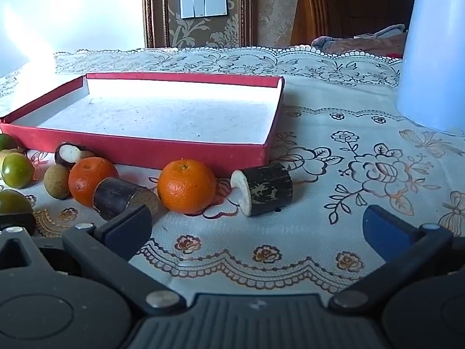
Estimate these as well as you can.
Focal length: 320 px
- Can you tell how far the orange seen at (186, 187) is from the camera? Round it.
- 8 inches or so.
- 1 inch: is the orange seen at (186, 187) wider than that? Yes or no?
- yes
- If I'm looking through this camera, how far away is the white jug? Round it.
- Somewhere near 13 inches.
